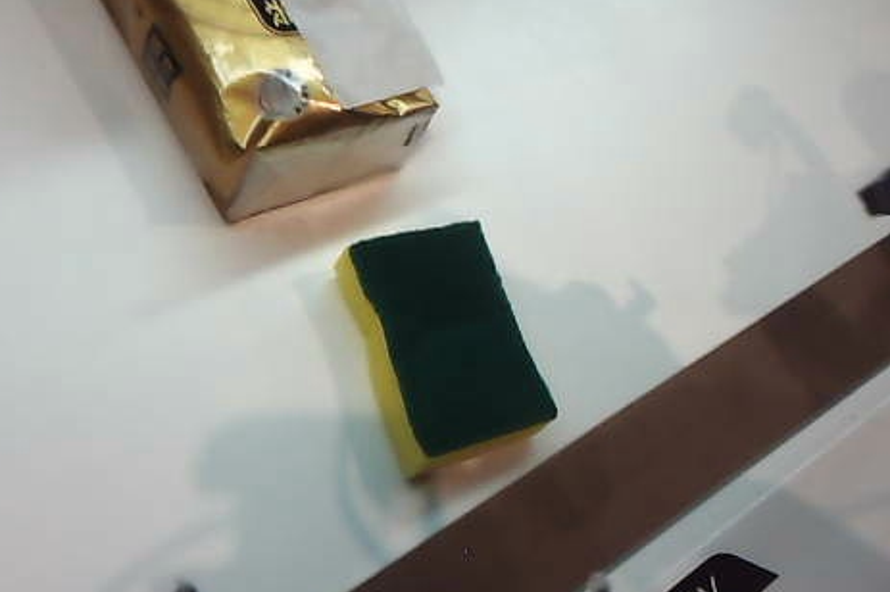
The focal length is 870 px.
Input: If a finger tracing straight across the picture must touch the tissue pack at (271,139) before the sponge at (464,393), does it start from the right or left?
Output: left
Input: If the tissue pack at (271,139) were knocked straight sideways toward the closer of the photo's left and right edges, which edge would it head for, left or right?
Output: left
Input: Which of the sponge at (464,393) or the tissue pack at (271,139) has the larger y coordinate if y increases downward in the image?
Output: the sponge
